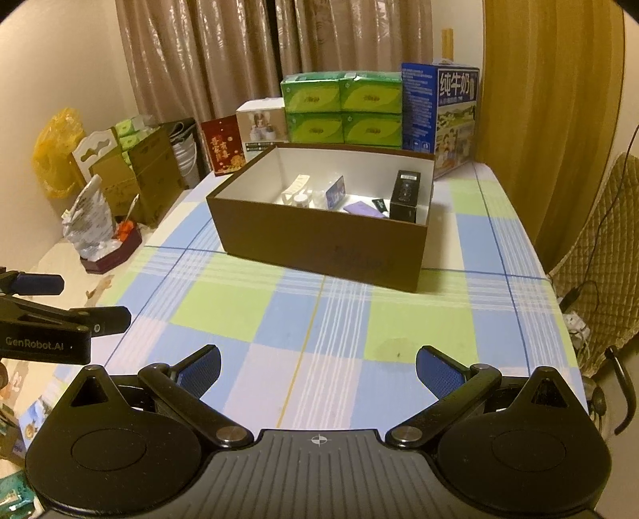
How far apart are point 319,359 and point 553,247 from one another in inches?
39.87

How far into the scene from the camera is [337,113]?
601 millimetres

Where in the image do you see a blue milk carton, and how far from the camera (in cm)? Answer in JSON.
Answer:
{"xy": [439, 116], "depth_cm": 54.3}

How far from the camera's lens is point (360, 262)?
1.374 ft

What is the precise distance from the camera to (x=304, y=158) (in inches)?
23.84

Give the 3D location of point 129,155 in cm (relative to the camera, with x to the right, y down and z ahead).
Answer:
(-80.9, -51.9, 101.3)

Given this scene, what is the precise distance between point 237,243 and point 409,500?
49.1cm

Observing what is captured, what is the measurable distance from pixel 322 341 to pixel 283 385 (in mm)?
78

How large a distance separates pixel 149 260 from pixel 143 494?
0.601 m

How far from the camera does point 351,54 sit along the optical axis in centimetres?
121.9

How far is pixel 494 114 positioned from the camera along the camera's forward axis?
2.006 feet

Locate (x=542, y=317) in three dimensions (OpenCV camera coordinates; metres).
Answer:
(0.336, 0.062, 0.353)

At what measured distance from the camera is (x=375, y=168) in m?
0.559

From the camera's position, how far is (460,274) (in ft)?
1.435

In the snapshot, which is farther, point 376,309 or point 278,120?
point 278,120

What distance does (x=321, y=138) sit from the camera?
0.655 meters

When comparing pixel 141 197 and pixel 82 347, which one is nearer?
pixel 82 347

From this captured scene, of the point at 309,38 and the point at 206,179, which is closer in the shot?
the point at 206,179
